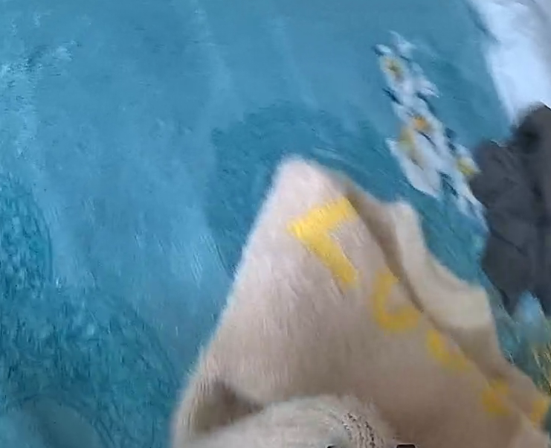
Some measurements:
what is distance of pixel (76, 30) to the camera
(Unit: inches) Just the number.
9.8
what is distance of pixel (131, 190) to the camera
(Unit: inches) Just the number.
9.8
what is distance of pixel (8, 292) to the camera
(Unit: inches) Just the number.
7.7
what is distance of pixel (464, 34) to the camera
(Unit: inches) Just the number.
22.0
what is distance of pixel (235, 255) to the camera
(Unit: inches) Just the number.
10.8
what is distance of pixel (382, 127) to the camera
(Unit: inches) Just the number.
15.7
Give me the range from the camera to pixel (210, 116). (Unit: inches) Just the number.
11.5
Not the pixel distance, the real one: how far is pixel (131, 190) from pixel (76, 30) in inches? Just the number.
4.5
